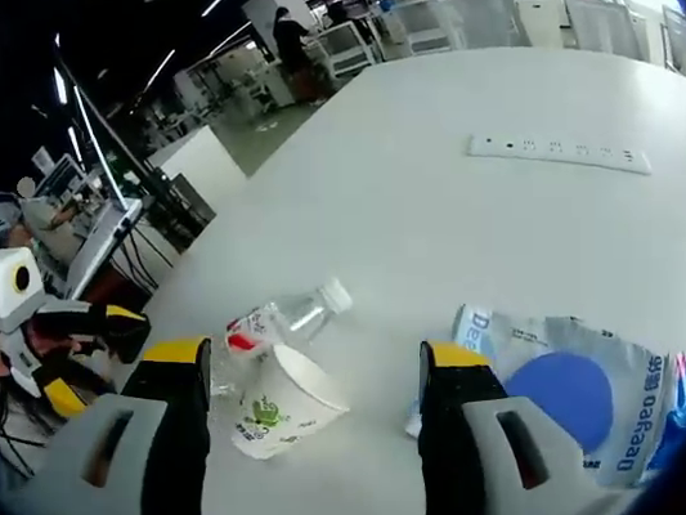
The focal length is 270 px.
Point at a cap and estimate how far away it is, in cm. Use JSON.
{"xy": [333, 294], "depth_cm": 23.0}
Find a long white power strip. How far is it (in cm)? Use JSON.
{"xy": [528, 148], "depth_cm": 26.8}
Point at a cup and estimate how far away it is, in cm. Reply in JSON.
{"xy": [291, 401], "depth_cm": 15.3}
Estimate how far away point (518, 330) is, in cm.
14.6
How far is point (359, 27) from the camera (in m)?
2.213
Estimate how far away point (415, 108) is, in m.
0.482
